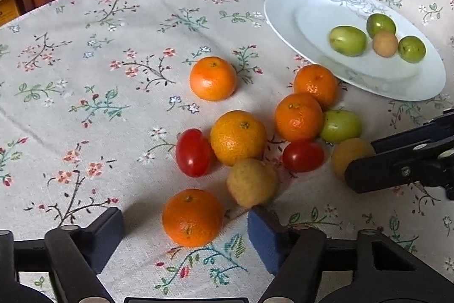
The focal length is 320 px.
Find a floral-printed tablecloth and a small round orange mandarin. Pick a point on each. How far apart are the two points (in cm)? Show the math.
Floral-printed tablecloth: pixel (52, 107), depth ≈ 22.1 cm
Small round orange mandarin: pixel (192, 217), depth ≈ 14.3 cm
Offset across the image ≈ 12.0 cm
Depth offset = 22.1 - 14.3 = 7.8 cm
Straight-line distance = sqrt(offset across the image^2 + depth offset^2) = sqrt(12.0^2 + 7.8^2) = 14.3 cm
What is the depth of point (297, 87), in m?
0.214
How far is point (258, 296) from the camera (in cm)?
13.9
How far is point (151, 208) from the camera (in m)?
0.171
